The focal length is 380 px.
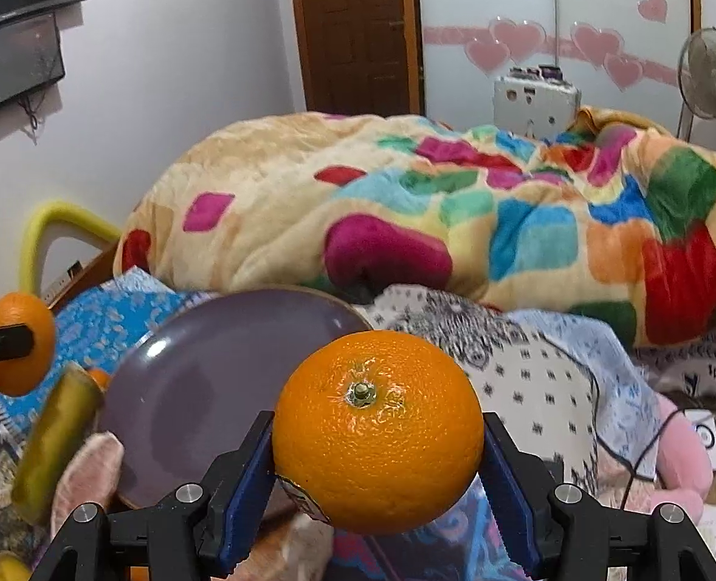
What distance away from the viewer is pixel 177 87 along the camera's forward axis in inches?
58.27

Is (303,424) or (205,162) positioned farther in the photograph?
(205,162)

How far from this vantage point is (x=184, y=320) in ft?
0.907

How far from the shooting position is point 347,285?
1.477 feet

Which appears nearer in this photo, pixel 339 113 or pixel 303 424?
pixel 303 424

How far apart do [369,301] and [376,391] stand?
14.23 inches

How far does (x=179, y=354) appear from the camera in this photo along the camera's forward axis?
0.256 metres

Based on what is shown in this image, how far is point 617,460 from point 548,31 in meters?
1.926

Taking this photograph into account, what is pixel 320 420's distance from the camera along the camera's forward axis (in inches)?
3.41

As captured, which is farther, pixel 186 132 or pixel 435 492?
pixel 186 132

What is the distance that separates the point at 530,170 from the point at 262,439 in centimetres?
85.7

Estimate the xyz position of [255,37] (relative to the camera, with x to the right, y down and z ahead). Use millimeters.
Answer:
(-674, -1658, 1977)

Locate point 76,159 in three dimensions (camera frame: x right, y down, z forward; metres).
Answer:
(-1.046, -0.518, 1.047)

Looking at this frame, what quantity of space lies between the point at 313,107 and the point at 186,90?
3.972 ft

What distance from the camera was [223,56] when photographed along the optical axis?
1.741 meters

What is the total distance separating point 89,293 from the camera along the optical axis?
1.271ft

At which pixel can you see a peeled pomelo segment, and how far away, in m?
[82,473], 0.142 m

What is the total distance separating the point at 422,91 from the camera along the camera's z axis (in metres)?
1.758
